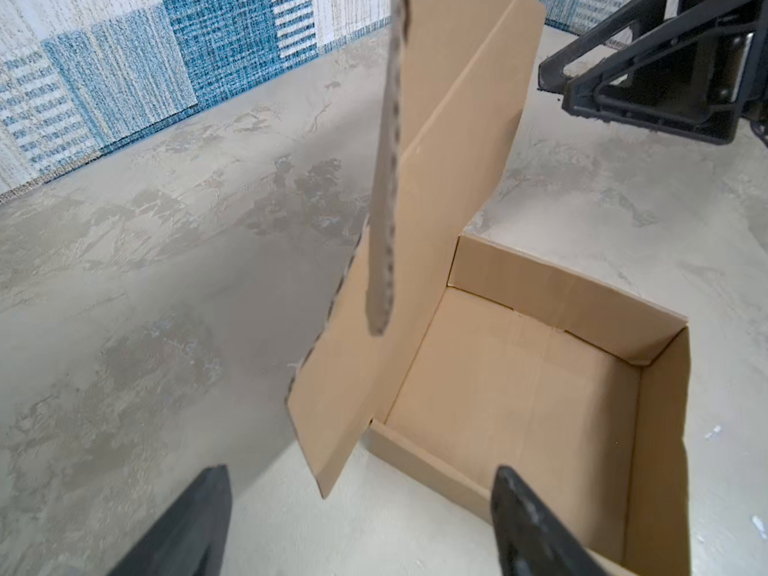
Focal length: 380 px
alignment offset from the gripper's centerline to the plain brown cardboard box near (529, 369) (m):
right by 0.122 / down by 0.098
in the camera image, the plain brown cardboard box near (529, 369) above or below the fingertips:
above
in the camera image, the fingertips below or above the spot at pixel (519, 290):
below
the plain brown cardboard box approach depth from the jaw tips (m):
0.155
